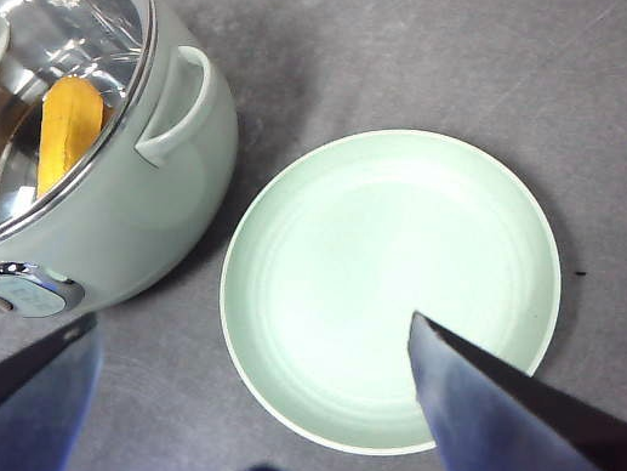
Seen from the wrist camera, is moving the steamer toward the bare plate at [391, 283] a move to the right or to the left?
Right

Looking at the frame, which way is the steamer from the bare plate at [391, 283], up or down?
Up

Does a 11 inches forward stroke of the gripper carry the fingertips past the steamer? True or false?
True

Would moving the gripper ahead by 10 inches leave its fingertips short of the bare plate at [391, 283]? True or false?
False

